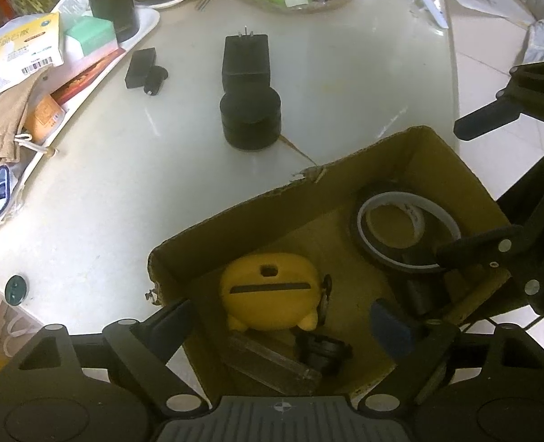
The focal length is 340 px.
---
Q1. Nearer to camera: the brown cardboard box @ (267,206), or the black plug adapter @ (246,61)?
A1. brown cardboard box

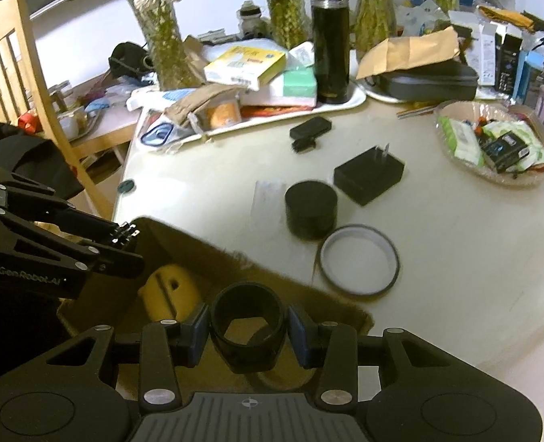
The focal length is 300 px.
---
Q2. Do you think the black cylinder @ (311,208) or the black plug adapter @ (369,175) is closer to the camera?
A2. black cylinder

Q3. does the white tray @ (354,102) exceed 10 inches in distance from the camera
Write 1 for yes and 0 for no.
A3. 1

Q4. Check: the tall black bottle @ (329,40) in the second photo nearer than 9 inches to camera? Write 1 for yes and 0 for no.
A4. 0

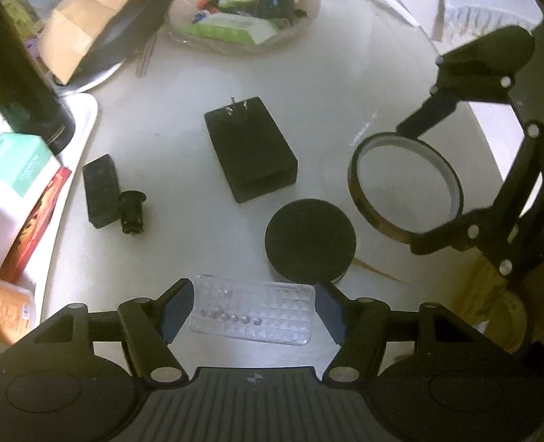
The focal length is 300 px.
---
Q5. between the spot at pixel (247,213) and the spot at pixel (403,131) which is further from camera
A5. spot at pixel (247,213)

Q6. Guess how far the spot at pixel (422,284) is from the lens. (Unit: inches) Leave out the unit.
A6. 8.3

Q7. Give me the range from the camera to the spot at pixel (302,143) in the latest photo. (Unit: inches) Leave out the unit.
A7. 10.5

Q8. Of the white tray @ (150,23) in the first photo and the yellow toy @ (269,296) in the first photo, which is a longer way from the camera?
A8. white tray

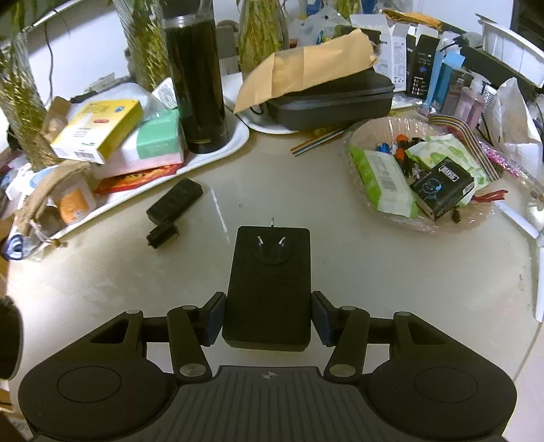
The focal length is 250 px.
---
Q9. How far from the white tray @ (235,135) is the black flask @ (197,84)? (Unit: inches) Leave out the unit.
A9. 4.2

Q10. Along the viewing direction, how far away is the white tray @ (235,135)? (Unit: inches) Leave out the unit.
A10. 14.1

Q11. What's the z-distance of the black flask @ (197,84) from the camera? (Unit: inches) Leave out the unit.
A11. 10.5

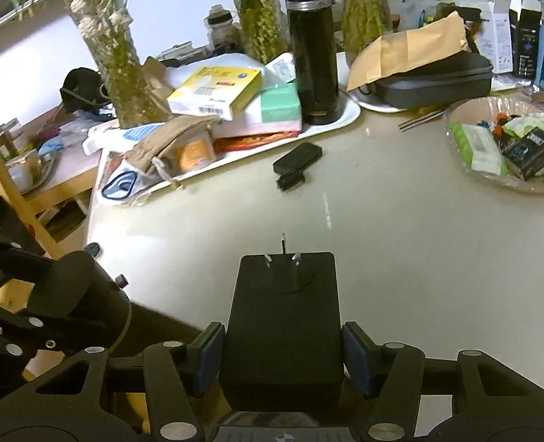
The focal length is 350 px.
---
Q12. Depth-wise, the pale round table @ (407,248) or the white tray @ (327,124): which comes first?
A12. pale round table

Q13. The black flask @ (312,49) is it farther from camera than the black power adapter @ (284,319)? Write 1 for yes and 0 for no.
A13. 1

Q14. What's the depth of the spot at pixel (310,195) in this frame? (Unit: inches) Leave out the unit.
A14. 17.1

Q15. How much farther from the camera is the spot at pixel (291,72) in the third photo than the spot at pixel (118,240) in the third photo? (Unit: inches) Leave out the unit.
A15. 3.1

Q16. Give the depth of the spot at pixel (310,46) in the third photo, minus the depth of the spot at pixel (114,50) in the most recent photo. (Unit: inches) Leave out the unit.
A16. -6.8

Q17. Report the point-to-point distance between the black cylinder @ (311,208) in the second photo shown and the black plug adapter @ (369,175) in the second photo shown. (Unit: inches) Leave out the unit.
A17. 4.0

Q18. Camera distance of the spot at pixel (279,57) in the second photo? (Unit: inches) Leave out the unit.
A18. 18.6

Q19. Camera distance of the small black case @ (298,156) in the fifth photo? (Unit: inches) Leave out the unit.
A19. 18.6

